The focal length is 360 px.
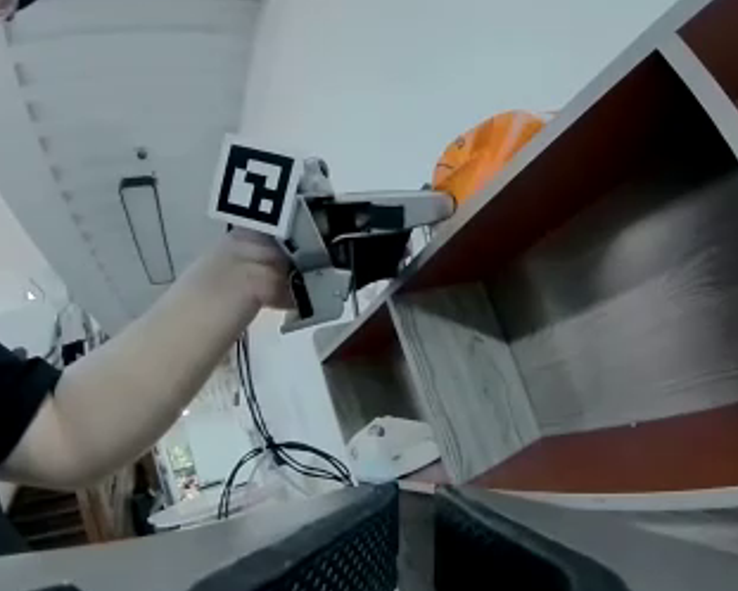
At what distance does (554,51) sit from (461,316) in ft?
0.964

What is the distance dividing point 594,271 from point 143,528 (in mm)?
3787

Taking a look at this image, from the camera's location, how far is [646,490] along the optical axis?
0.483ft

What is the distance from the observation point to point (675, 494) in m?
0.129

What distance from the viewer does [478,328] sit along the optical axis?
0.393m

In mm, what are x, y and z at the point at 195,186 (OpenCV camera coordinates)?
(-1173, -736, 2312)

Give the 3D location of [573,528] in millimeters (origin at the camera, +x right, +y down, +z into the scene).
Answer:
(48, 56, 68)

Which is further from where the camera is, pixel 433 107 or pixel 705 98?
pixel 433 107

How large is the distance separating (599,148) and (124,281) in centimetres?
366.6

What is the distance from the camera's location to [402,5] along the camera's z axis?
1.596 ft

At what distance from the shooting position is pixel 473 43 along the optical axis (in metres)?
0.376

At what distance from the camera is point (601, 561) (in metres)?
0.054

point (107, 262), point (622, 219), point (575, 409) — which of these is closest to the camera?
point (622, 219)

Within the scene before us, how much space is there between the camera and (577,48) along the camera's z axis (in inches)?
10.33

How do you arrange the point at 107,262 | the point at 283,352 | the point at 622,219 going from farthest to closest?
the point at 107,262 → the point at 283,352 → the point at 622,219

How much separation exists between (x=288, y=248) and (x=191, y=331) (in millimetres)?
112

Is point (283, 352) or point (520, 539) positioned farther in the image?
point (283, 352)

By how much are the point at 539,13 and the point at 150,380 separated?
50.3 centimetres

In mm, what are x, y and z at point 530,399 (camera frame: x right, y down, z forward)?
(185, 121, 376)

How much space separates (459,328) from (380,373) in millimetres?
311

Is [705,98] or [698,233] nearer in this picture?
[705,98]

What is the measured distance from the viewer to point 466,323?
39.0 cm

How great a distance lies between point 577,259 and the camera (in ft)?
1.003
